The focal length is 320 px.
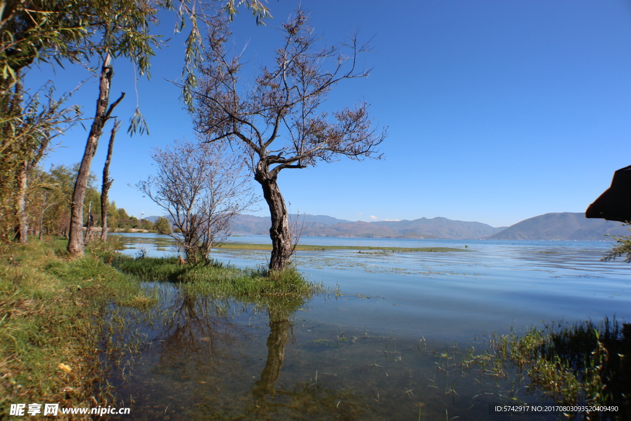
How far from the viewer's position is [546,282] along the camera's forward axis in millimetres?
17516

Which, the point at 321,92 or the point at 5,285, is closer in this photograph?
the point at 5,285

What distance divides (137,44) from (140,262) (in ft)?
36.3

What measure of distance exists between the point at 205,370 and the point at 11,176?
4016 millimetres

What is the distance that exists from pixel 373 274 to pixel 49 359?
16.3 m

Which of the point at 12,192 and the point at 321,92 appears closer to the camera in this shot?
the point at 12,192

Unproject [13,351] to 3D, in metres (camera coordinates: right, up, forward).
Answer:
(-3.76, -1.75, 3.96)

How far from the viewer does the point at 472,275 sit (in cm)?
1964

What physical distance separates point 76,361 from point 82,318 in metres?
2.34

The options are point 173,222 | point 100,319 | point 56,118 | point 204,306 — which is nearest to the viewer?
point 56,118

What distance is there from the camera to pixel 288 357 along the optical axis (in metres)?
5.75

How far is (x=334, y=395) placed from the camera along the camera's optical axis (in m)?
4.48

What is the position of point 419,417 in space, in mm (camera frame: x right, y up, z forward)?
(1307, -2605, 4012)

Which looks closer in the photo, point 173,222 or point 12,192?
point 12,192

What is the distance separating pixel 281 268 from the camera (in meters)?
12.2

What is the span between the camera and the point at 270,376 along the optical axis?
496 centimetres

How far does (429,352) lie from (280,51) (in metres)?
10.8

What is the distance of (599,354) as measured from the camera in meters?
5.50

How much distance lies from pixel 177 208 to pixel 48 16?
10.1 m

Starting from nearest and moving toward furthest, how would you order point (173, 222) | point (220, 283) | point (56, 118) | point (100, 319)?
point (56, 118)
point (100, 319)
point (220, 283)
point (173, 222)

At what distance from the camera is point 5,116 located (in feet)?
15.1

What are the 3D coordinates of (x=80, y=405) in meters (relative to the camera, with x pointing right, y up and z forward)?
(-2.71, -2.25, 3.67)

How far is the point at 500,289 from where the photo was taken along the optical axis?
1463 centimetres
